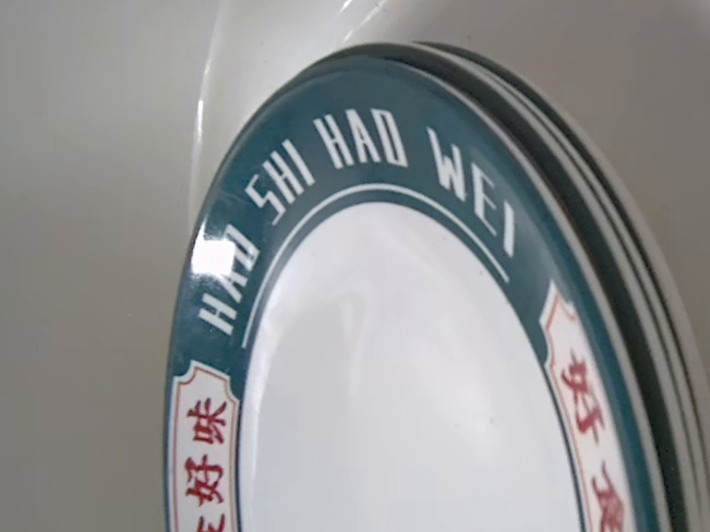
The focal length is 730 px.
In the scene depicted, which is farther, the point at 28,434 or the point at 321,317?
the point at 28,434

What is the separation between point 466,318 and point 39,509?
0.166 m

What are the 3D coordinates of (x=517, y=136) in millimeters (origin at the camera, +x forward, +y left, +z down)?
(121, -27, -20)

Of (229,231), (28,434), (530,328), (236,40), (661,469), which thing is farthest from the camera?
(28,434)

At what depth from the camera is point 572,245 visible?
106 mm

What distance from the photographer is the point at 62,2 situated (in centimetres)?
23.0

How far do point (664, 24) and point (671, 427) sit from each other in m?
0.071

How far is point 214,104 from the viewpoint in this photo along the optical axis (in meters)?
0.261

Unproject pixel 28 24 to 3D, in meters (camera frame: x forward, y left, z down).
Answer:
(0.235, 0.079, -0.060)

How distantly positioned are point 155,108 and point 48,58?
3.0 cm

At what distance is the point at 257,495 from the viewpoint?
21.9 centimetres

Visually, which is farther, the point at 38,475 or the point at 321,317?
the point at 38,475

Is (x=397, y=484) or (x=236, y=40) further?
(x=236, y=40)

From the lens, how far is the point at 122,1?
23.0 cm

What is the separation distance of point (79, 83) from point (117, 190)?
0.034 m

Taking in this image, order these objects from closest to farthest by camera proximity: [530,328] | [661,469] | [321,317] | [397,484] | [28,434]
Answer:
[661,469]
[530,328]
[397,484]
[321,317]
[28,434]

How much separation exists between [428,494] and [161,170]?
0.156 metres

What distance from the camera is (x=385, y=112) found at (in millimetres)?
151

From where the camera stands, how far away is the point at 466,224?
139 mm

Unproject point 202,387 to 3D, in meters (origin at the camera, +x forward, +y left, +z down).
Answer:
(0.234, 0.038, 0.032)

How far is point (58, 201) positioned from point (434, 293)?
0.154 metres

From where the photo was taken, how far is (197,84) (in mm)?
258

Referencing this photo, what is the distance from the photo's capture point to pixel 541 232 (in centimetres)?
11.2
